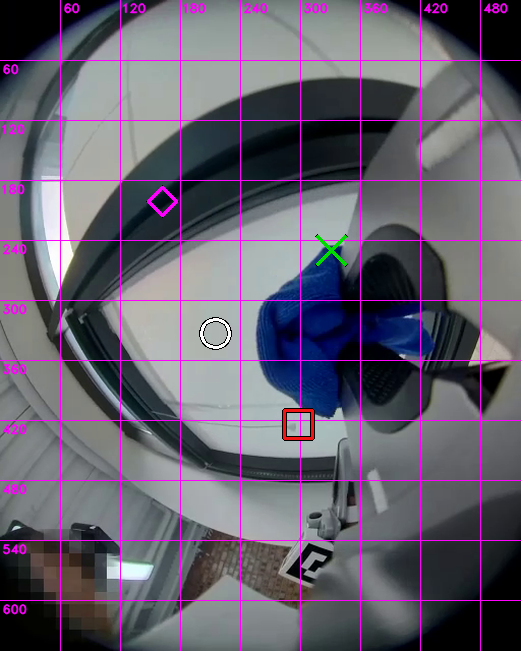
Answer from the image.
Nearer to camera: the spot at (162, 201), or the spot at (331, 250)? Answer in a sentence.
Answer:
Weighing the spot at (162, 201) against the spot at (331, 250) for camera distance, the nearer is the spot at (331, 250).
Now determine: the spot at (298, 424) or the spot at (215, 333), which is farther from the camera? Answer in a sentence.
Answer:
Between the spot at (215, 333) and the spot at (298, 424), the one that lies farther from the camera is the spot at (298, 424).
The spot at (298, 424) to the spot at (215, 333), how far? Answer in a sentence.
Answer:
The spot at (298, 424) and the spot at (215, 333) sit about 0.352m from each other.
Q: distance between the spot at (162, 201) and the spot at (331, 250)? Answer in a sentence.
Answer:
distance from the spot at (162, 201) to the spot at (331, 250) is roughly 0.170m
